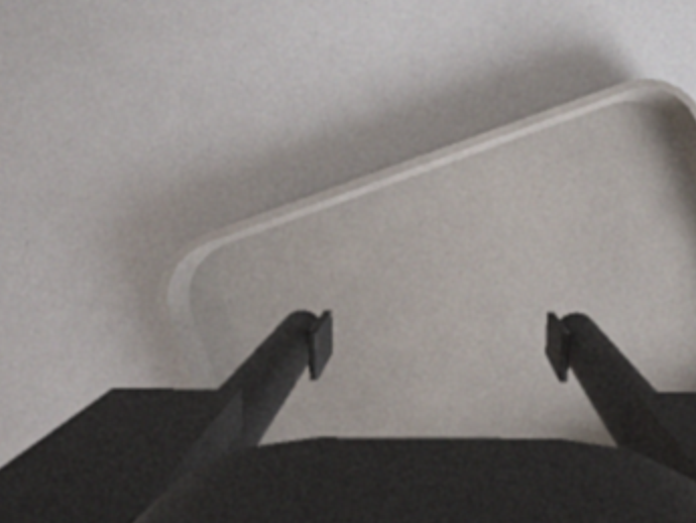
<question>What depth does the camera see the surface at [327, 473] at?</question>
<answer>About 4.0 centimetres.</answer>
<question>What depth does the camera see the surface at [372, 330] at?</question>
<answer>About 26.0 centimetres.</answer>
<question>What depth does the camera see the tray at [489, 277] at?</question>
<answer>About 25.1 centimetres.</answer>
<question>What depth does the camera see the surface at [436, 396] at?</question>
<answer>About 25.6 centimetres.</answer>
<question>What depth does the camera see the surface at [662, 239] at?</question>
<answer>About 23.6 centimetres.</answer>
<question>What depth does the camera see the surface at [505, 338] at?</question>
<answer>About 25.0 centimetres.</answer>
